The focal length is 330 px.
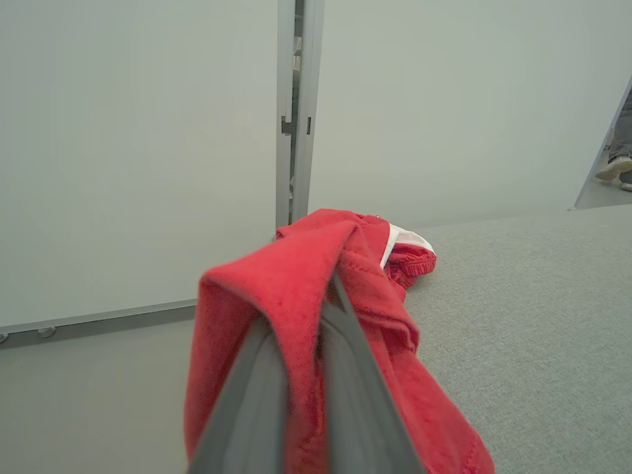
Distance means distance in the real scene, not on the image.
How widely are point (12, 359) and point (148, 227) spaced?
412 millimetres

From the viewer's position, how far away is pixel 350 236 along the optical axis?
0.12m

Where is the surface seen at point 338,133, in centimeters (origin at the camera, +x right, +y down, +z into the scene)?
(4.8, -22.1, 69.8)

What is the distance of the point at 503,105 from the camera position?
32.09 inches

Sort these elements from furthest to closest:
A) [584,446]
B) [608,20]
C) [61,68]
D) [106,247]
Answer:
1. [608,20]
2. [106,247]
3. [61,68]
4. [584,446]

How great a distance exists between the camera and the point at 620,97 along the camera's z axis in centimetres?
94.3

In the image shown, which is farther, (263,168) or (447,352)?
(263,168)

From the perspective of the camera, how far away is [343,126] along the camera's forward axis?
69.4 centimetres

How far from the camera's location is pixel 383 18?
621 millimetres

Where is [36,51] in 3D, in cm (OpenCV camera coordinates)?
(-43.3, -29.0, 45.3)

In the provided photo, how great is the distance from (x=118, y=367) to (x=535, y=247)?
0.80m

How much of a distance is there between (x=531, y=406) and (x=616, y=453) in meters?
0.06

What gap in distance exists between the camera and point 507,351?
30.9 cm

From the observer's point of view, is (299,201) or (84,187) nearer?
(84,187)

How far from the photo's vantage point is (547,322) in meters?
0.35

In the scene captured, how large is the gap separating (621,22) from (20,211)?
144.7 cm

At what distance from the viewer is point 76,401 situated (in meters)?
0.57

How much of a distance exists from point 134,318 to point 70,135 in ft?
1.49

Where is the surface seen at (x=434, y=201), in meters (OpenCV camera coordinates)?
(0.311, -0.093, 0.876)

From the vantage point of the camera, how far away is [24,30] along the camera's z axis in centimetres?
43.4

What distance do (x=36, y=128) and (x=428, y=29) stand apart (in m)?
0.76

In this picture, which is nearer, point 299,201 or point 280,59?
point 280,59

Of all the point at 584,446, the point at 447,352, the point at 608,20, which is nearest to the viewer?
the point at 584,446
